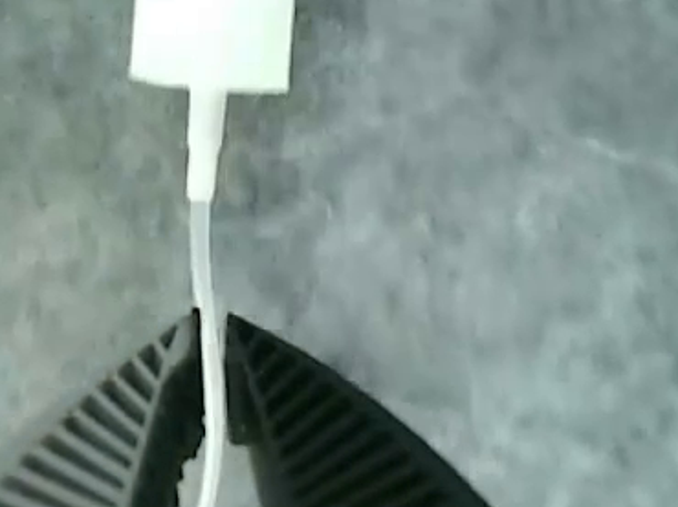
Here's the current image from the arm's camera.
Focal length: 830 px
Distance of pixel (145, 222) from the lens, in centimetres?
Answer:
Looks like 14.4 cm.
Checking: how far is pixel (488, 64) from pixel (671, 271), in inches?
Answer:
I get 1.9 in.
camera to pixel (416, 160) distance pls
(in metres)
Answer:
Around 0.141 m.
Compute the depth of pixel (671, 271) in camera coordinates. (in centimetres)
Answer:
14.8 cm.
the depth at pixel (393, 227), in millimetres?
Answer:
Estimated at 145 mm.
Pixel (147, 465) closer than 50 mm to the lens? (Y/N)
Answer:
N
